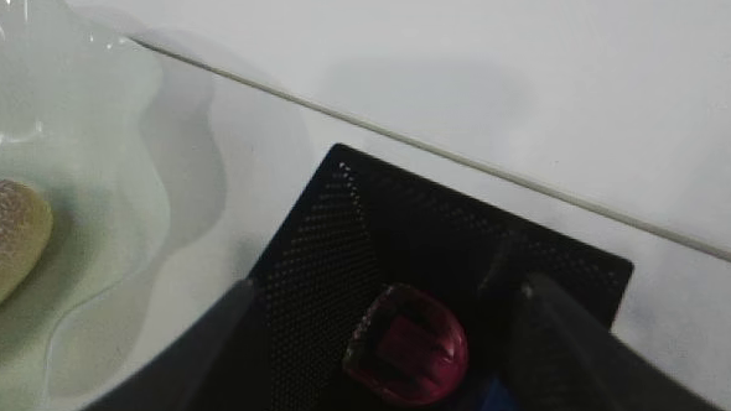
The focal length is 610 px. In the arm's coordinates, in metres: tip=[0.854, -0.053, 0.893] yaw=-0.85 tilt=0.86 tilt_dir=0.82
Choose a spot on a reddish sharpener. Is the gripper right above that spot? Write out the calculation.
Reddish sharpener: at (408, 346)
Going straight down, the gripper lands at: (413, 356)
Gap right in the image ≈ -0.002 m
Gap up in the image ≈ 0.003 m
Image right, in the arm's axes = (cos(yaw), sin(yaw)) = (cos(-0.85), sin(-0.85)) = (0.660, -0.751)
Image up, in the arm's axes = (-sin(yaw), cos(yaw)) = (0.751, 0.660)
Move = gap right × image right + gap up × image up = -0.002 × (0.660, -0.751) + 0.003 × (0.751, 0.660) = (0.001, 0.003) m
New position = tip + move = (0.854, -0.053) + (0.001, 0.003) = (0.855, -0.050) m
Length of the move = √(0.001² + 0.003²) = 0.003 m
Lined up (within 0.02 m)? 0.003 < 0.02, so yes
